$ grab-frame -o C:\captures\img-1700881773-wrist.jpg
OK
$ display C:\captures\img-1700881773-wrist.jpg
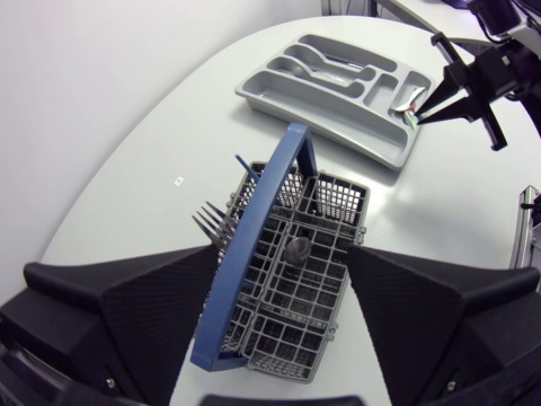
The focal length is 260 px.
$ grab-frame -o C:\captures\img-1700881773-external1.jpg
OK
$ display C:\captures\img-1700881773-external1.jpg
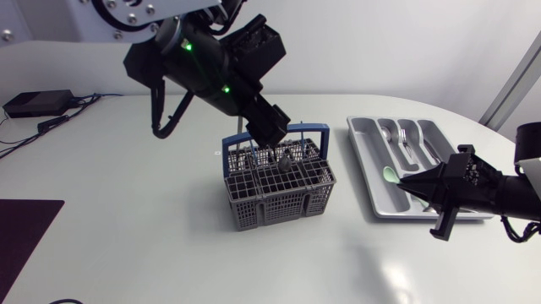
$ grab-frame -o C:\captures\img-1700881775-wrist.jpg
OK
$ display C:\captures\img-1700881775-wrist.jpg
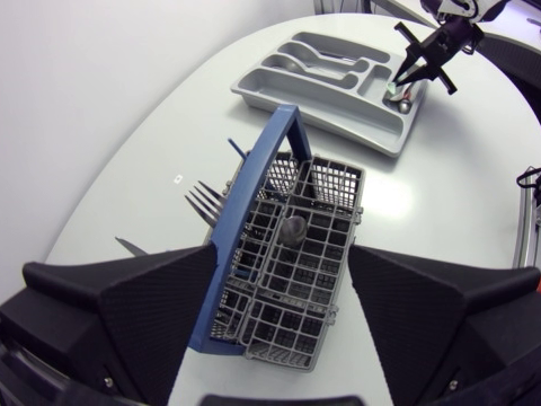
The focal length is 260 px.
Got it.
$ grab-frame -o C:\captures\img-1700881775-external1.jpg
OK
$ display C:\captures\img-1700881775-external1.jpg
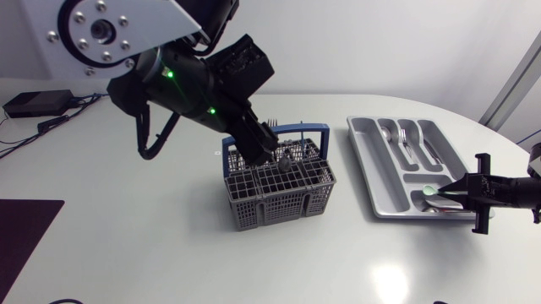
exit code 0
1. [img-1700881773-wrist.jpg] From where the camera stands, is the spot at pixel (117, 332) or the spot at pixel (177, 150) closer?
spot at pixel (117, 332)
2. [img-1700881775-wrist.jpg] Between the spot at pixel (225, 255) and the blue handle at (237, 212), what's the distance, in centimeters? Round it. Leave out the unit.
3
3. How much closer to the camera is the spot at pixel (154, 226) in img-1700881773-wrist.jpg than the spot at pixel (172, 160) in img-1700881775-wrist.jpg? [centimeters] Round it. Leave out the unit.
7
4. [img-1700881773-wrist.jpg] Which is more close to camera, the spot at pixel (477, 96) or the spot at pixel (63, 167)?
spot at pixel (477, 96)
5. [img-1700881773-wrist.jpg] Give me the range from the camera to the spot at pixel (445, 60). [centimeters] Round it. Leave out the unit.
50
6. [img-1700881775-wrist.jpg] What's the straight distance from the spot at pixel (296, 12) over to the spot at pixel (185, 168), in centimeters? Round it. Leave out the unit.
97
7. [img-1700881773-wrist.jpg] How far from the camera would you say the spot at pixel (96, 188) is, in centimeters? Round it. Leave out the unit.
53
